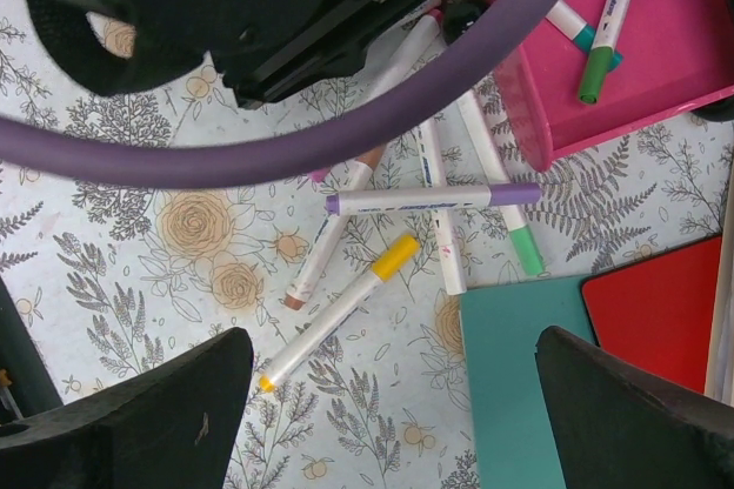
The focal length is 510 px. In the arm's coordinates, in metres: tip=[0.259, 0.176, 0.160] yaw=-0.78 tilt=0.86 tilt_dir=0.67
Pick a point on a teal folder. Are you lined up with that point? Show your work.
Teal folder: pixel (507, 312)
Going straight down, the gripper lands at: (364, 303)
Gap right in the picture ≈ 0.088 m
Gap up in the picture ≈ -0.008 m
Picture right, in the arm's axes = (cos(yaw), sin(yaw)) = (cos(-0.78), sin(-0.78)) = (0.711, -0.703)
Picture up, in the arm's axes = (-sin(yaw), cos(yaw)) = (0.703, 0.711)
Move = gap right × picture right + gap up × picture up = 0.088 × (0.711, -0.703) + (-0.008) × (0.703, 0.711) = (0.057, -0.068) m
Target = tip + move = (0.259, 0.176) + (0.057, -0.068) = (0.316, 0.108) m
Length of the move = √(0.057² + (-0.068)²) = 0.089 m
Lined up (within 0.02 m)? 0.089 ≥ 0.02, so no
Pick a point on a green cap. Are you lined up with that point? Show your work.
Green cap: pixel (601, 55)
Going straight down, the gripper lands at: (364, 303)
Gap right in the picture ≈ 0.132 m
Gap up in the picture ≈ 0.138 m
Picture right, in the arm's axes = (cos(yaw), sin(yaw)) = (cos(-0.78), sin(-0.78)) = (0.711, -0.703)
Picture up, in the arm's axes = (-sin(yaw), cos(yaw)) = (0.703, 0.711)
Move = gap right × picture right + gap up × picture up = 0.132 × (0.711, -0.703) + 0.138 × (0.703, 0.711) = (0.191, 0.005) m
Target = tip + move = (0.259, 0.176) + (0.191, 0.005) = (0.450, 0.181) m
Length of the move = √(0.191² + 0.005²) = 0.191 m
Lined up (within 0.02 m)? 0.191 ≥ 0.02, so no
